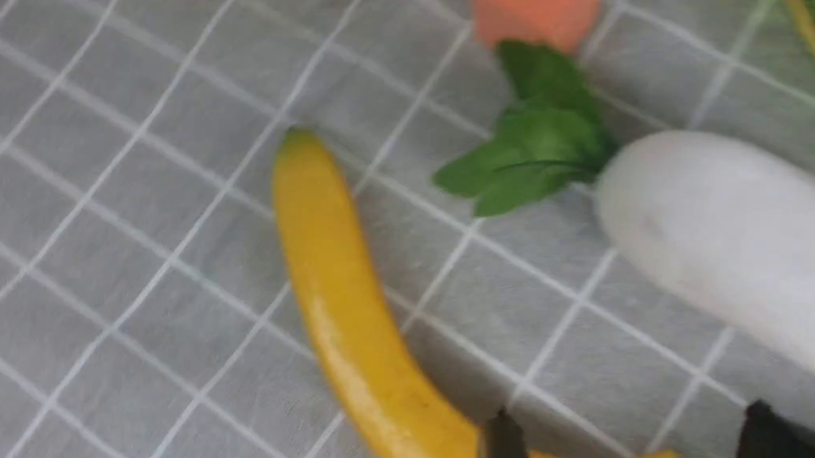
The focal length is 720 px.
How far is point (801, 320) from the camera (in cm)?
22.9
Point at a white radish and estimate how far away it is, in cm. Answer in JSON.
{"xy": [720, 218], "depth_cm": 23.5}
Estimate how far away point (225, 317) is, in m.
0.30
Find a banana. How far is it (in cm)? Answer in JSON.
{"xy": [419, 436], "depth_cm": 24.6}
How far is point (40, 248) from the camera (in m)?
0.32
